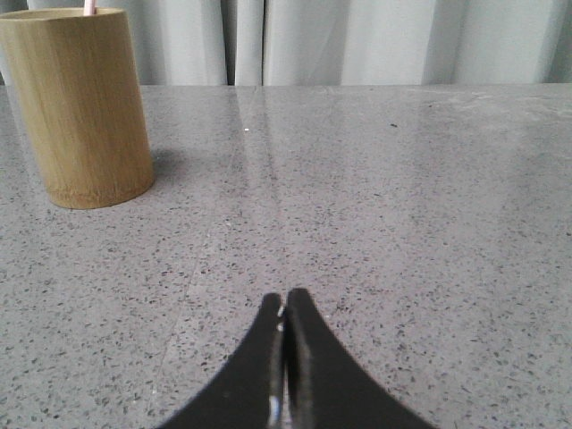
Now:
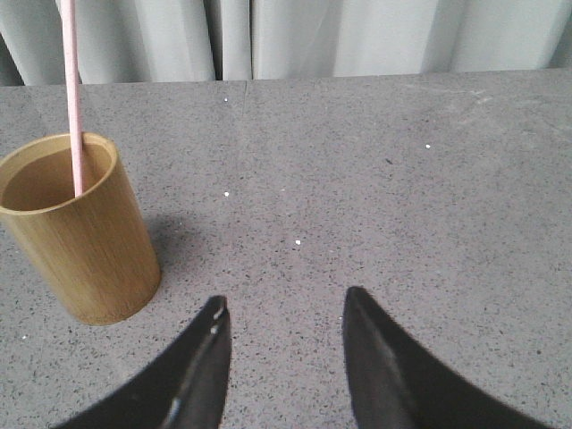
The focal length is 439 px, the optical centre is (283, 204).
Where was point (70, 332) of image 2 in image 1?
[48, 212]
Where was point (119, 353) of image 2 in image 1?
[98, 226]
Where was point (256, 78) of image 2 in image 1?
[266, 84]
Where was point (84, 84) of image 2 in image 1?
hidden
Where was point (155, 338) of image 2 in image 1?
[139, 217]
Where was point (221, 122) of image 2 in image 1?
[229, 104]
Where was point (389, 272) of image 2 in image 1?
[395, 185]
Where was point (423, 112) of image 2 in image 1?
[426, 101]
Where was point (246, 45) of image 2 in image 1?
[258, 50]
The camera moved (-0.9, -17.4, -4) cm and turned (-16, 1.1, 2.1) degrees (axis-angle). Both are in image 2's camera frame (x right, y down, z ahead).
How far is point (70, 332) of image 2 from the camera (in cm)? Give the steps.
Same point in image 1: (48, 212)
Lens distortion: small
Corrected for the turn = (48, 212) rotated by (16, -1.1, -2.1) degrees = (27, 96)
Shift in y = 96 - 332 = -236 px
Pixels from centre = 96 - 204 = -108 px
Depth = (focal length × move down - pixels from centre × move ahead) / shift = (439 × (-17.4) - (-108) × (-4)) / (-236) = (-7638.6 - 432) / (-236) = -8070.6 / (-236) = 34.2 cm
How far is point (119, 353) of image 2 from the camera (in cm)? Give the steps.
Same point in image 1: (98, 226)
Lens distortion: small
Corrected for the turn = (98, 226) rotated by (16, -1.1, -2.1) degrees = (82, 109)
Shift in y = 109 - 353 = -244 px
Pixels from centre = 109 - 204 = -95 px
Depth = (focal length × move down - pixels from centre × move ahead) / shift = (439 × (-17.4) - (-95) × (-4)) / (-244) = (-7638.6 - 380) / (-244) = -8018.6 / (-244) = 32.9 cm
